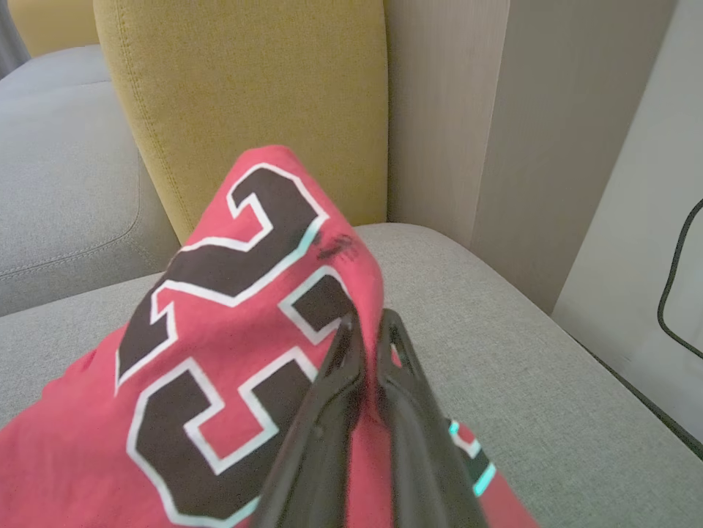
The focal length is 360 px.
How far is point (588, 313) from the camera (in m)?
0.574
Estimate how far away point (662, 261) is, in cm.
44.8
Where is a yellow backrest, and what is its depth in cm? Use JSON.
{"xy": [244, 75], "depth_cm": 36.3}
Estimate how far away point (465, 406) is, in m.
0.230
